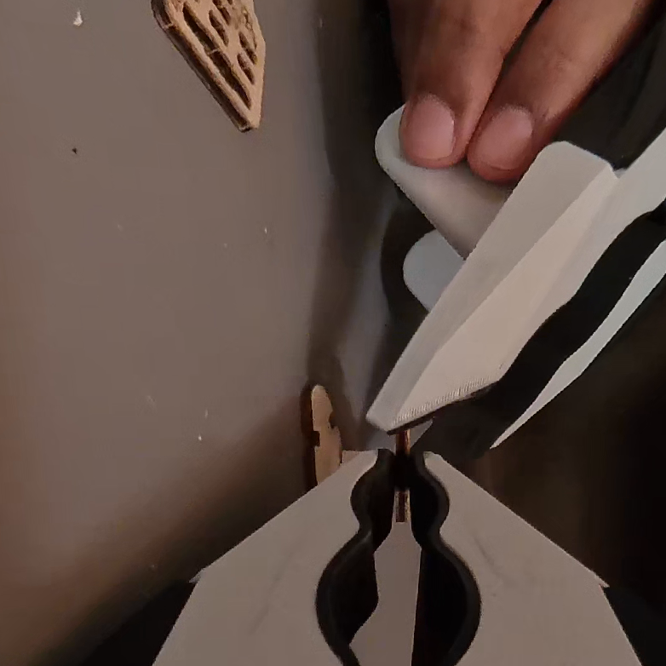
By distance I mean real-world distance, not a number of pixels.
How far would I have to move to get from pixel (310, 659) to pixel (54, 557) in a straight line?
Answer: 37 millimetres
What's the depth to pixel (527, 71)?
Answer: 162 millimetres
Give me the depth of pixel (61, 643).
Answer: 88 millimetres
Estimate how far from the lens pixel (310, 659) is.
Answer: 76 millimetres
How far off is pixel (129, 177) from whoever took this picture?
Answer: 120 millimetres
